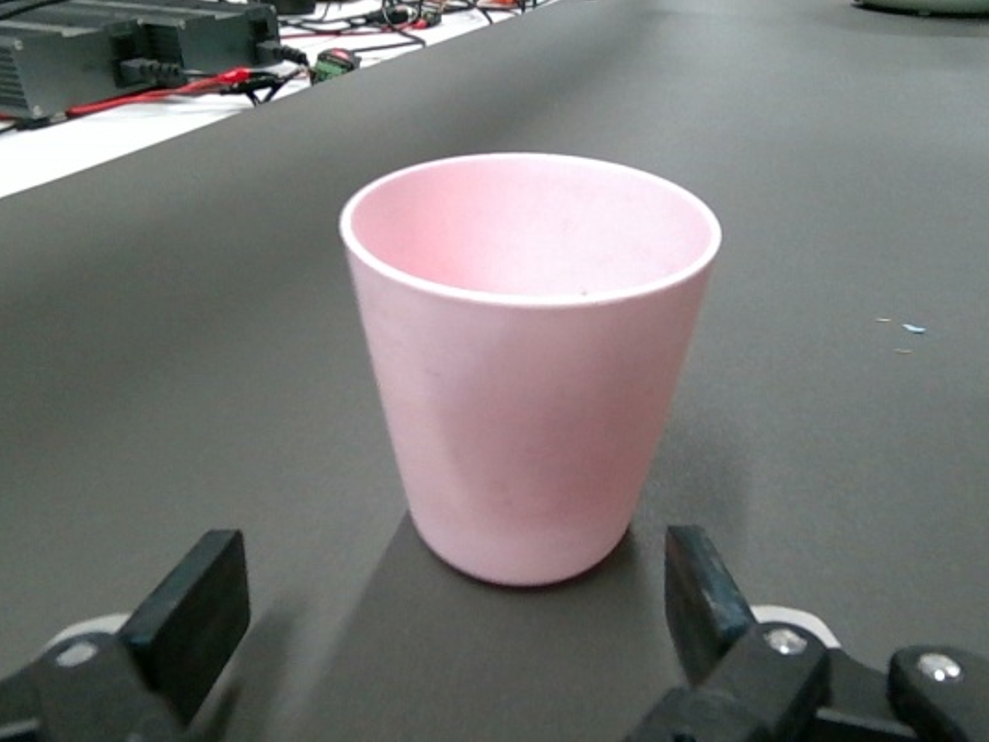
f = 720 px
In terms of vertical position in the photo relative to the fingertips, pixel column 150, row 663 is further down.
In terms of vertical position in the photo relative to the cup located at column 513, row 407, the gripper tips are further down.
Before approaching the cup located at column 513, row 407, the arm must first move 1.2 centimeters right and 4.7 centimeters up.
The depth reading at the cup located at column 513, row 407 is 12.9 centimeters.
